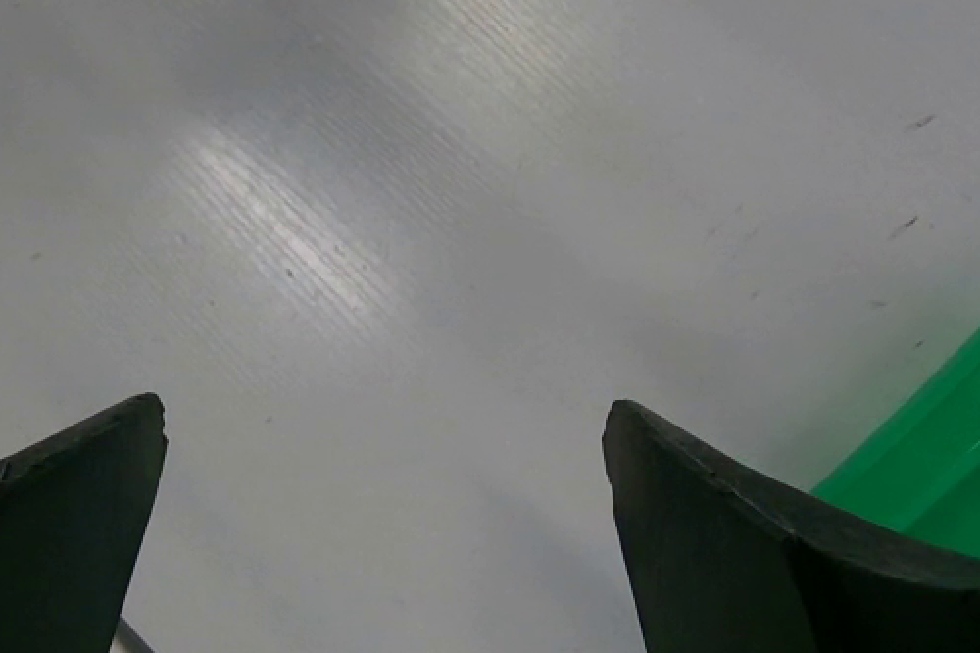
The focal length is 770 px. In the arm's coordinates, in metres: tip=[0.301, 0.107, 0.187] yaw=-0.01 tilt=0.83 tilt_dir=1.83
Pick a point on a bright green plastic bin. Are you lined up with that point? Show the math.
Bright green plastic bin: at (935, 475)
Going straight down, the gripper lands at: (519, 329)
Gap right in the image ≈ 0.139 m
Gap up in the image ≈ -0.039 m
Image right, in the arm's axes = (cos(yaw), sin(yaw)) = (cos(-0.01), sin(-0.01)) = (1.000, -0.010)
Image up, in the arm's axes = (-sin(yaw), cos(yaw)) = (0.010, 1.000)
Move = gap right × image right + gap up × image up = 0.139 × (1.000, -0.010) + (-0.039) × (0.010, 1.000) = (0.139, -0.040) m
Target = tip + move = (0.301, 0.107) + (0.139, -0.040) = (0.440, 0.067) m
Distance to move = √(0.139² + (-0.040)²) = 0.145 m
Lined up (within 0.02 m)? 0.145 ≥ 0.02, so no
